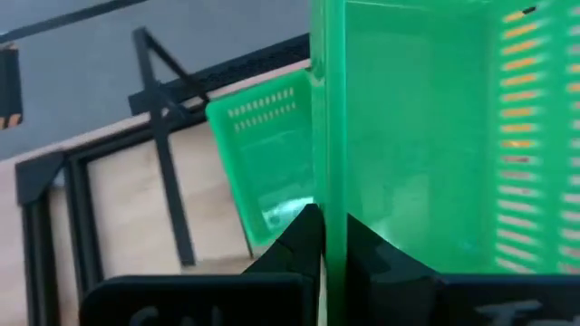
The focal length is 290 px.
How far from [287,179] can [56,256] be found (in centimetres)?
30.6

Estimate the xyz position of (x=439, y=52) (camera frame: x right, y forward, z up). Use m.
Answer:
(0.090, 0.178, 0.070)

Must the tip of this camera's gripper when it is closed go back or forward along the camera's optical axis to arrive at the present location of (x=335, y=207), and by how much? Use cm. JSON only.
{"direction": "back", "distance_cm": 3.5}

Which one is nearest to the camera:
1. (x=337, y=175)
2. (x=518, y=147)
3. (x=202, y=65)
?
(x=337, y=175)

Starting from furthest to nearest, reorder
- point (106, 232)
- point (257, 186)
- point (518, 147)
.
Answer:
point (106, 232), point (257, 186), point (518, 147)

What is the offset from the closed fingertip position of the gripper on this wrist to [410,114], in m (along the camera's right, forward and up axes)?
(0.060, 0.066, 0.050)

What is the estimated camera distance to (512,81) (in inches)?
6.87

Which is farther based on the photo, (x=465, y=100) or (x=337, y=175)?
(x=465, y=100)

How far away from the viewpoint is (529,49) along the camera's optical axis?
166 mm

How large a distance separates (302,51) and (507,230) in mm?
686

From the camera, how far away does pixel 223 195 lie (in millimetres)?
382

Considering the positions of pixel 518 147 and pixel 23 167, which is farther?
pixel 23 167

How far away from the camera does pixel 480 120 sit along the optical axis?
0.18m

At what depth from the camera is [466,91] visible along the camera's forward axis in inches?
7.14

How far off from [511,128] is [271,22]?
1.60 metres

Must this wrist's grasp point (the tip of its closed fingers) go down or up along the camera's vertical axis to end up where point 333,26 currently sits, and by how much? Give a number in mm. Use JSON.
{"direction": "up", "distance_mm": 53}

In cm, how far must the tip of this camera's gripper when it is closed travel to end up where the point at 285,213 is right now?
22.1

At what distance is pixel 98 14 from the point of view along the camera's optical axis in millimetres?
1653

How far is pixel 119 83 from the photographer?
1.49 meters

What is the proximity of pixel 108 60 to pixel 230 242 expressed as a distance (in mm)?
1624

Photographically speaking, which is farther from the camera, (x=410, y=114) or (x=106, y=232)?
(x=106, y=232)

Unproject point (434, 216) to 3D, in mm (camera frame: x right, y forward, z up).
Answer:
(87, 179, -31)

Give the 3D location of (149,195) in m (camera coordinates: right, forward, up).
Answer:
(-0.190, 0.386, -0.039)

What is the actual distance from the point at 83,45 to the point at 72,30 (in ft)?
0.48

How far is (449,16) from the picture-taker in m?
0.18

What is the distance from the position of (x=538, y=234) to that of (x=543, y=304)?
0.17 m

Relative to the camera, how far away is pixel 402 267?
2.38 inches
